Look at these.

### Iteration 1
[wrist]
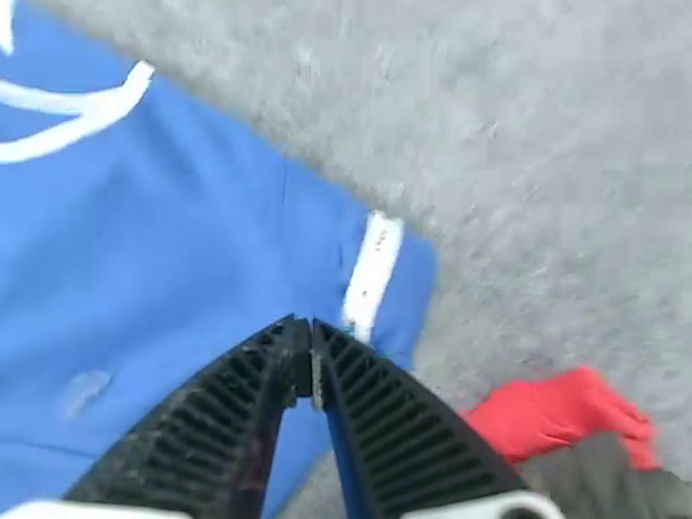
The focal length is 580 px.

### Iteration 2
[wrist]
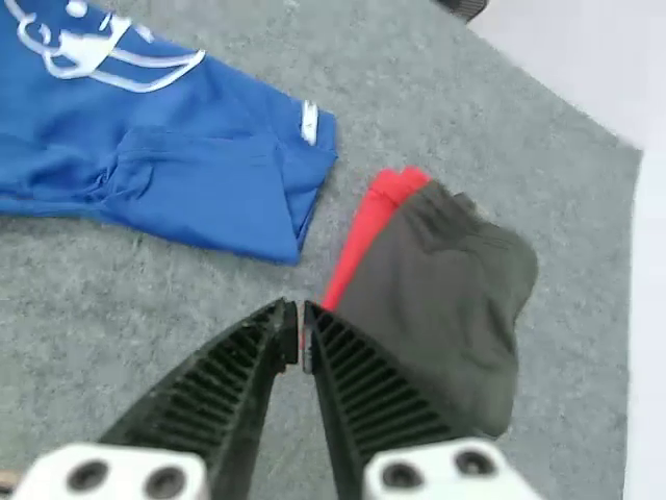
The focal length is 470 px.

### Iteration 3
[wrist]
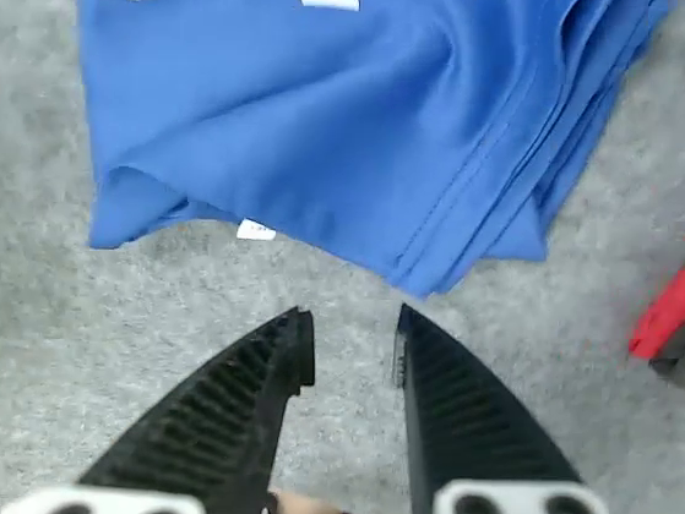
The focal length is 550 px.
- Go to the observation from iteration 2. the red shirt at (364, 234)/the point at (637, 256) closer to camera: red shirt at (364, 234)
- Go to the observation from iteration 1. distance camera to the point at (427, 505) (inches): 3.3
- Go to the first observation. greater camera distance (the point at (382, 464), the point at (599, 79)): point at (599, 79)
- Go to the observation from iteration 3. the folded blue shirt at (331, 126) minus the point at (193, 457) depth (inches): 3.8
